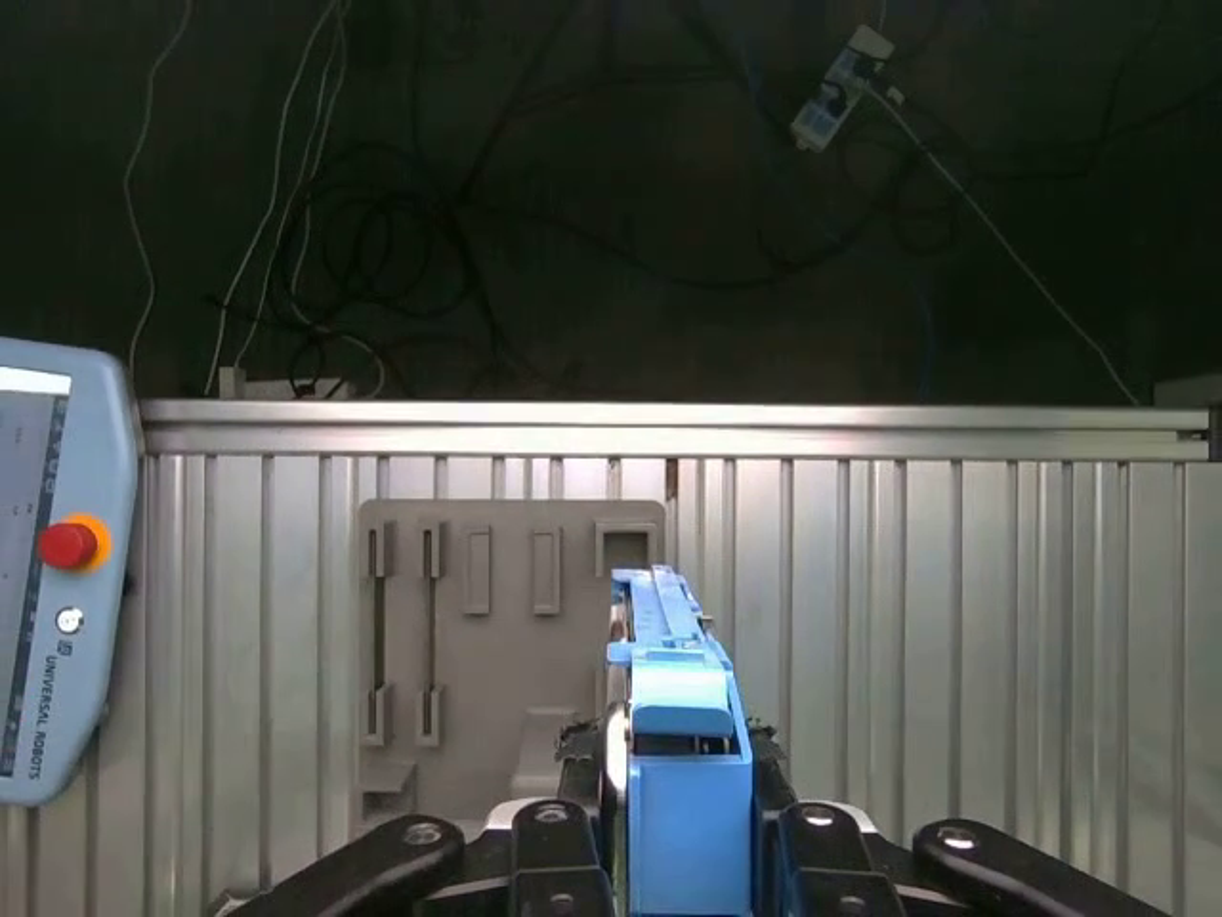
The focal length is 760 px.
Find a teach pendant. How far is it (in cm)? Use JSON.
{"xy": [48, 572], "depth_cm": 47.7}
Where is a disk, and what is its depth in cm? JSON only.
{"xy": [678, 757], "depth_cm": 12.8}
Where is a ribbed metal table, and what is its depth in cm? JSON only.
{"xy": [955, 629], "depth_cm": 52.4}
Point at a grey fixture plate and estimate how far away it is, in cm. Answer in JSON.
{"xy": [501, 629], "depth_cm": 50.9}
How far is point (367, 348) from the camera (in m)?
1.362
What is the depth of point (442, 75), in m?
1.351
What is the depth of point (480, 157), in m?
1.350
